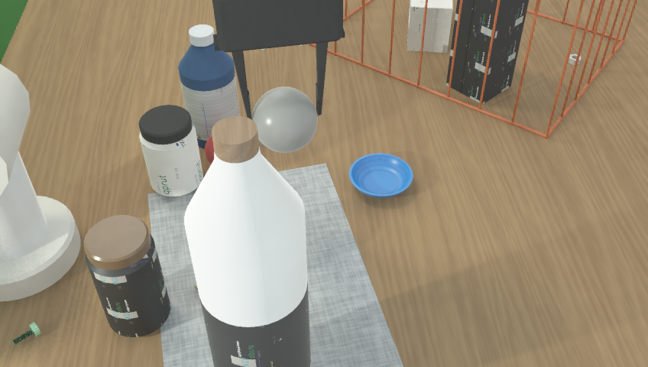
### Please determine how far apart the bottle at [207, 82] and the jar at [170, 150] are. In millimetres, please.
104 millimeters

### What is the distance between the camera and the ball at [285, 119] (millimetres)?
674 millimeters

### Where along the depth axis is the jar at [170, 150], counting from the camera (millimetres)?
802 millimeters

### How far away from the viewer does the bowl at [380, 175] sit (millimetres)?
879 millimeters

### Give me the direct distance from point [446, 0] to the ball at [285, 119]. In millimetres, please.
494 millimeters

### What's the camera depth reading for the bottle at [207, 82] (millimetres)?
853 millimeters

### I need to know which of point [539, 180] and point [617, 82] is farther from the camera.
point [617, 82]

### From the camera's point of view, is point [212, 226] more than 800 millimeters away? Reply YES or NO.
NO

